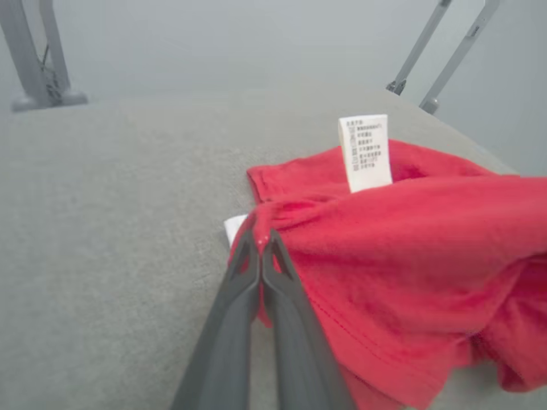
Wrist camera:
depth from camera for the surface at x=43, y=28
That's 41.1 cm.
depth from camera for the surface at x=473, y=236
That's 12.3 cm.
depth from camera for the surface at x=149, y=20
That's 49.6 cm.
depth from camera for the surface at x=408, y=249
That's 12.7 cm.
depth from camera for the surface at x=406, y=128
That's 40.8 cm.
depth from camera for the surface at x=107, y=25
That's 46.3 cm.
